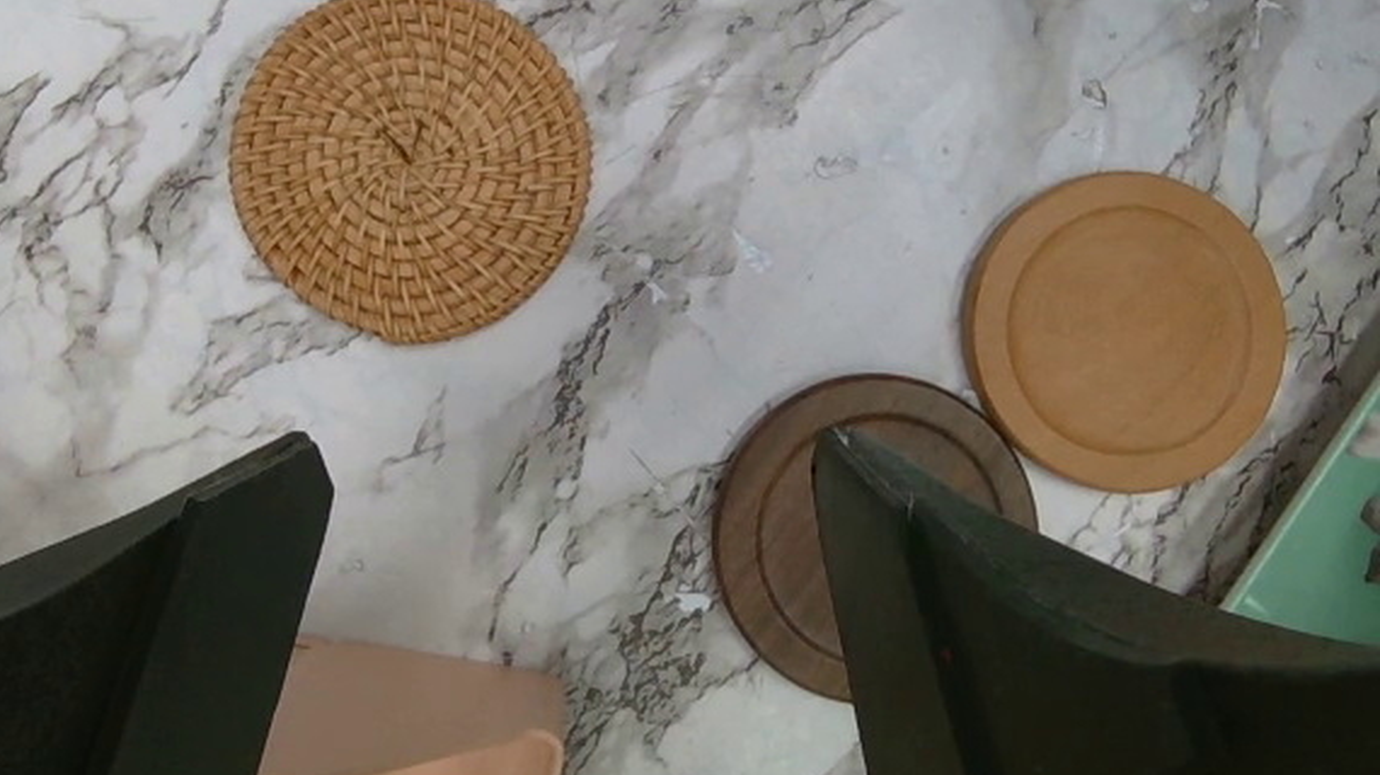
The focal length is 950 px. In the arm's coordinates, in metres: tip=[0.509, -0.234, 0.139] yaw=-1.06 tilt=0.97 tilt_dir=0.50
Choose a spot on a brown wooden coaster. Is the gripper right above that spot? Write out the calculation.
Brown wooden coaster: at (1124, 303)
Where the gripper would land: (580, 441)
Offset right in the picture ≈ 0.152 m
Offset up in the picture ≈ 0.036 m
Picture right, in the arm's axes = (cos(yaw), sin(yaw)) = (cos(-1.06), sin(-1.06)) = (0.489, -0.872)
Picture up, in the arm's axes = (-sin(yaw), cos(yaw)) = (0.872, 0.489)
Move = offset right * picture right + offset up * picture up = 0.152 * (0.489, -0.872) + 0.036 * (0.872, 0.489) = (0.106, -0.115) m
New position = tip + move = (0.509, -0.234) + (0.106, -0.115) = (0.615, -0.349) m
Distance to move = sqrt(0.106^2 + (-0.115)^2) = 0.156 m
Lined up (within 0.02 m)? 0.156 >= 0.02, so no
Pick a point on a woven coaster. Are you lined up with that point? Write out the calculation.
Woven coaster: at (407, 163)
Where the gripper would land: (580, 441)
Offset right in the picture ≈ -0.047 m
Offset up in the picture ≈ 0.076 m
Picture right, in the arm's axes = (cos(yaw), sin(yaw)) = (cos(-1.06), sin(-1.06)) = (0.489, -0.872)
Picture up, in the arm's axes = (-sin(yaw), cos(yaw)) = (0.872, 0.489)
Move = offset right * picture right + offset up * picture up = -0.047 * (0.489, -0.872) + 0.076 * (0.872, 0.489) = (0.043, 0.078) m
New position = tip + move = (0.509, -0.234) + (0.043, 0.078) = (0.552, -0.156) m
Distance to move = sqrt(0.043^2 + 0.078^2) = 0.089 m
Lined up (within 0.02 m)? 0.089 >= 0.02, so no
